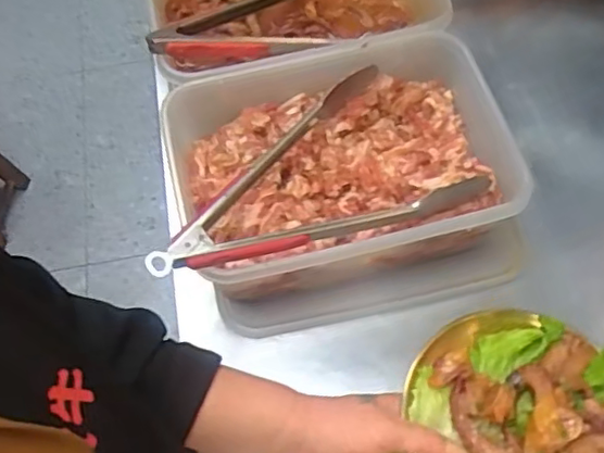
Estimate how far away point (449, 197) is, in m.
0.576
